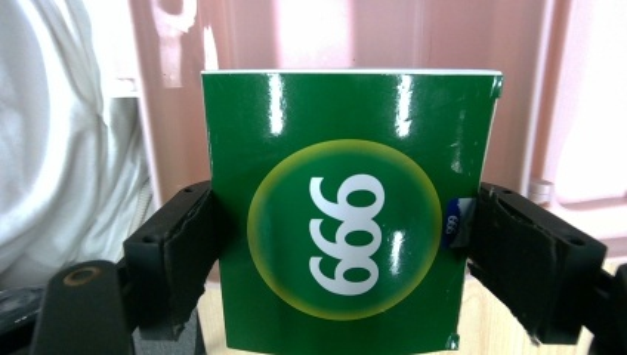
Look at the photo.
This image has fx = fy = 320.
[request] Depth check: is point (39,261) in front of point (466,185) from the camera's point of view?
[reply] no
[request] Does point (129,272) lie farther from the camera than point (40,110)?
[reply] no
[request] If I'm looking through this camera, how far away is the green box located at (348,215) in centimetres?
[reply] 8.5 cm
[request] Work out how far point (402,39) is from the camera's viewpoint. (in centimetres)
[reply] 23.6 cm
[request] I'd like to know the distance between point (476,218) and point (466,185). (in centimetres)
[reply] 1.0 cm
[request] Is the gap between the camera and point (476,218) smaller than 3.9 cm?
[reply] no
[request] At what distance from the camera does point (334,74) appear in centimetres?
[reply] 7.6 cm
